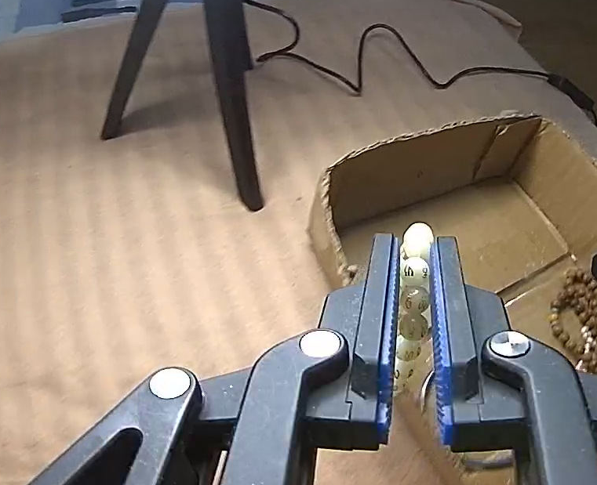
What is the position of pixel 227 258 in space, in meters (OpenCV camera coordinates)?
(-0.042, 0.010, 0.281)

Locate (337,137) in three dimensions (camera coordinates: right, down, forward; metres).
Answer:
(0.028, -0.075, 0.337)

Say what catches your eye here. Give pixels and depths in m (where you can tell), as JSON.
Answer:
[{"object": "tan ribbed cover", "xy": [17, 299], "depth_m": 0.249}, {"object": "pale yellow bead bracelet", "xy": [415, 299]}, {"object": "box", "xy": [331, 211]}]

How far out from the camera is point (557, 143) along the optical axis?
273mm

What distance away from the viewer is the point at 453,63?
0.395 metres

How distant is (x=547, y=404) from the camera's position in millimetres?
64

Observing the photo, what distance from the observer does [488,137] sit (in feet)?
0.914

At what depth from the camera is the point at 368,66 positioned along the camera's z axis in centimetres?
37.9

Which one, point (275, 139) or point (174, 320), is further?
point (275, 139)

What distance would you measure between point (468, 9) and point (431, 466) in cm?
45.3

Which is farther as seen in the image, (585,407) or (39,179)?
(39,179)

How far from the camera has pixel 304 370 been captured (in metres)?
0.080

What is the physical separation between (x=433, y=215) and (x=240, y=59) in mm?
152

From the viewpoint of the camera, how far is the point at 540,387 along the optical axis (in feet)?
0.224

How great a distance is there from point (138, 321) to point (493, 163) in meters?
0.244

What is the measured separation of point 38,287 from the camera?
0.836 feet

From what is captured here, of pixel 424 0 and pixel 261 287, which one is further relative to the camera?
pixel 424 0

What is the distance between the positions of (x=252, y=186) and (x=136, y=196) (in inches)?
2.96
